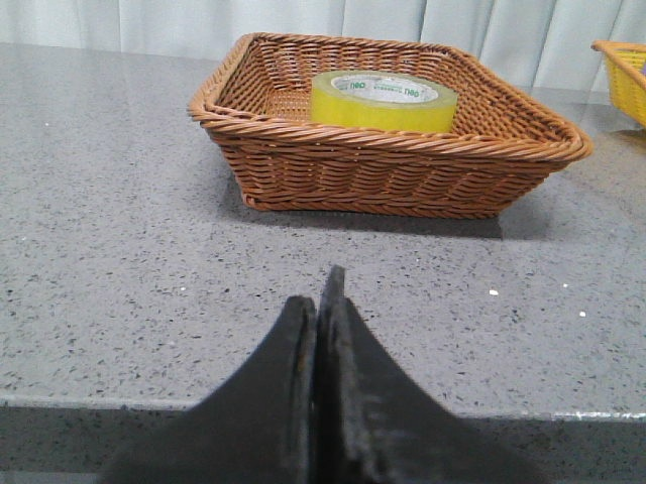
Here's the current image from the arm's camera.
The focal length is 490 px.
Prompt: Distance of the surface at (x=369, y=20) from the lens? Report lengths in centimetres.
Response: 72.0 cm

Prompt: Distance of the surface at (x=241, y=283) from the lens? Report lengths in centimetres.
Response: 24.8 cm

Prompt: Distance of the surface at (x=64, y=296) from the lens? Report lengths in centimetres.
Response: 22.9 cm

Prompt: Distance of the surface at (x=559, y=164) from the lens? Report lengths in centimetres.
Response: 28.2 cm

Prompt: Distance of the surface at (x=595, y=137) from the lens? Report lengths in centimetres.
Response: 53.9 cm

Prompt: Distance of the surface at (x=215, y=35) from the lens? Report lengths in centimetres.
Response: 72.5 cm

